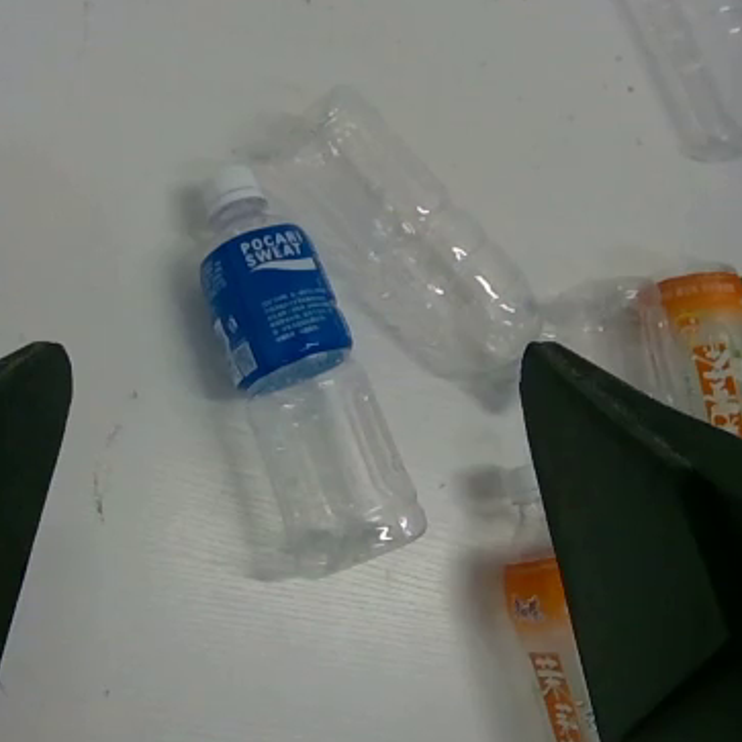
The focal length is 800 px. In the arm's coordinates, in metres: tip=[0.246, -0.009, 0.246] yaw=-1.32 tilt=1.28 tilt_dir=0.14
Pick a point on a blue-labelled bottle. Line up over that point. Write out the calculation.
Blue-labelled bottle: at (344, 489)
Where the gripper would land: (130, 498)
Error right in the picture ≈ 0.107 m
Error up in the picture ≈ 0.008 m
Picture right, in the arm's axes = (cos(yaw), sin(yaw)) = (cos(-1.32), sin(-1.32)) = (0.248, -0.969)
Picture up, in the arm's axes = (-sin(yaw), cos(yaw)) = (0.969, 0.248)
Move = error right × picture right + error up × picture up = 0.107 × (0.248, -0.969) + 0.008 × (0.969, 0.248) = (0.034, -0.102) m
Goal = tip + move = (0.246, -0.009) + (0.034, -0.102) = (0.280, -0.111) m
Distance to move = √(0.034² + (-0.102)²) = 0.108 m
Lined up before moving (within 0.02 m)? 0.108 ≥ 0.02, so no
